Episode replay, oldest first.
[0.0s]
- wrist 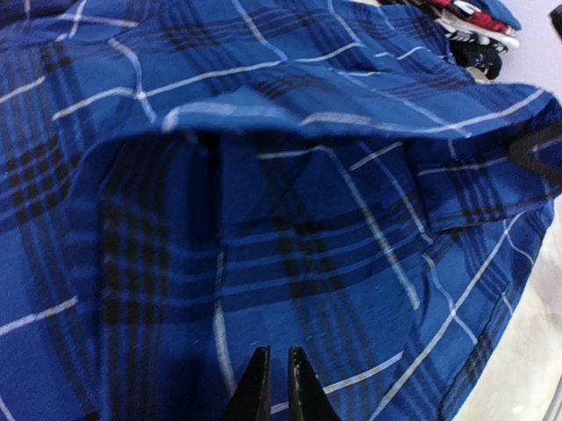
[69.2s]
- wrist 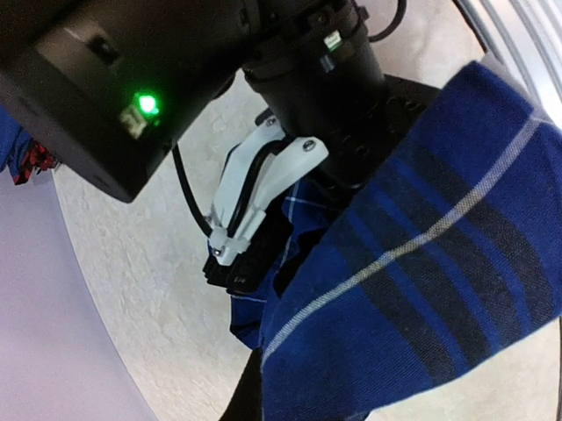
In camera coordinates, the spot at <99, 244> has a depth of 44.8 centimetres.
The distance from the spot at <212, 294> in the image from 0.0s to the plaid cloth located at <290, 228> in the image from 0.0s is 5.0 centimetres.
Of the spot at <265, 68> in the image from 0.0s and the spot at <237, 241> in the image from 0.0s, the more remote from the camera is the spot at <265, 68> in the image from 0.0s.
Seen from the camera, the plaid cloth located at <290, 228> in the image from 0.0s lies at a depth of 14.5 centimetres.
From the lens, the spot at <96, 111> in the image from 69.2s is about 4.5 centimetres away.
